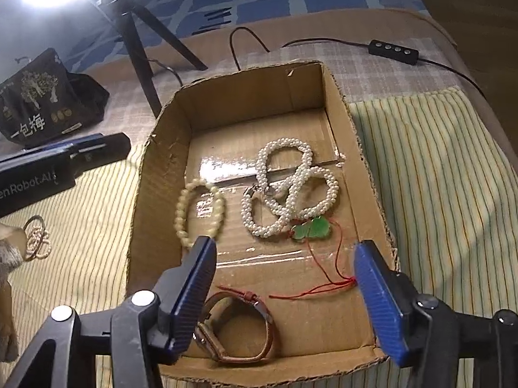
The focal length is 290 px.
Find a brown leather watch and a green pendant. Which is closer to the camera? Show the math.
Brown leather watch: at (251, 334), depth ≈ 19.5 cm
Green pendant: at (313, 230), depth ≈ 23.6 cm
Compare the depths: 19.5 < 23.6
Closer to the camera: brown leather watch
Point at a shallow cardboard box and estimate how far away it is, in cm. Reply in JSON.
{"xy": [147, 216], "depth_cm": 22.2}
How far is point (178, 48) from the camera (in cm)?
38.9
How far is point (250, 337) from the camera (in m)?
0.194
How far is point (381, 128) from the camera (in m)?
0.288
